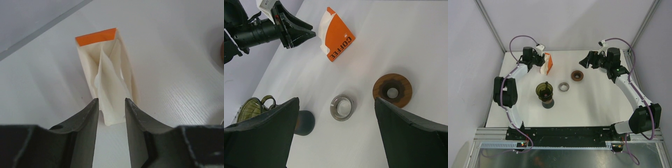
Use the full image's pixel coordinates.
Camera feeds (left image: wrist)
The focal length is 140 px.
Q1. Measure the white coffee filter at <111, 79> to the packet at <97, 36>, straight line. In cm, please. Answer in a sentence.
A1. The white coffee filter at <111, 79> and the packet at <97, 36> are 5.6 centimeters apart.

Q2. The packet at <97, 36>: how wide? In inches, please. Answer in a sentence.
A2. The width across the packet at <97, 36> works out to 2.4 inches.

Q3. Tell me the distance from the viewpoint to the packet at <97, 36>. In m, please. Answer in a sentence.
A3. The packet at <97, 36> has a depth from the camera of 0.159 meters.

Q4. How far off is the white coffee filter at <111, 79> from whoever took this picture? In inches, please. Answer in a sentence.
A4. From the lens, the white coffee filter at <111, 79> is about 7.2 inches away.

